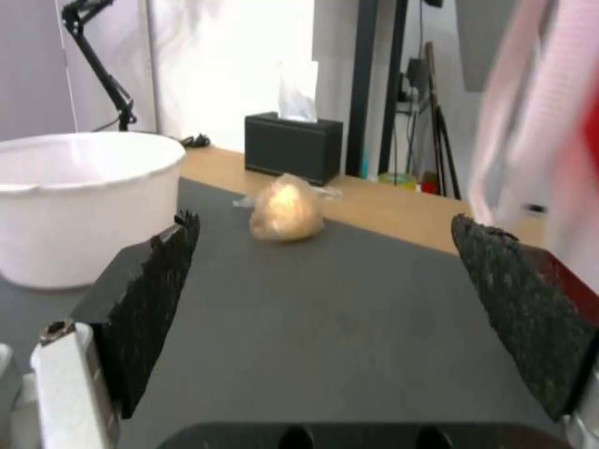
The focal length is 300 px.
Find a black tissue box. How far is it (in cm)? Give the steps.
Location: (293, 146)
Endpoints: (245, 141), (340, 155)
Span in the image = √((340 − 245)² + (155 − 141)²) = 96 px
True span ≈ 22.7 cm
Depth = focal length × true span / span in the image = 300 × 22.7 / 96 = 70.9 cm
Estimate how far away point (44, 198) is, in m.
0.28
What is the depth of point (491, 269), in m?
0.10
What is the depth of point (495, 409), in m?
0.25
